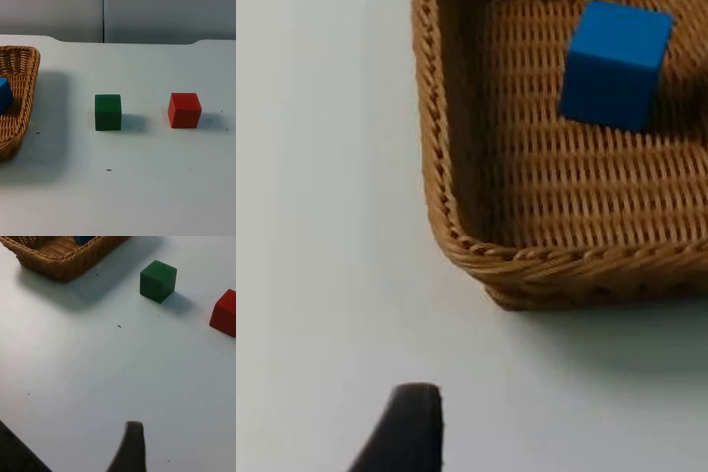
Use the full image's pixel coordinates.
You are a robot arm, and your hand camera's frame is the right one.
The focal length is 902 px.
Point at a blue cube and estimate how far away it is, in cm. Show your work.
Pixel: (614, 64)
Endpoints: (601, 124), (626, 4)
Apparent size = sqrt((626 - 601)^2 + (124 - 4)^2) = 123 px
Physical size ≈ 7.0 cm
Depth = focal length * physical size / apparent size = 902 * 7.0 / 123 = 51.3 cm
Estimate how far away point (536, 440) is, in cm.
42.0
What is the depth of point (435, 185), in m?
0.436
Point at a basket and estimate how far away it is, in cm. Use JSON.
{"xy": [438, 155], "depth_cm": 45.2}
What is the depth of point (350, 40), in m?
0.603
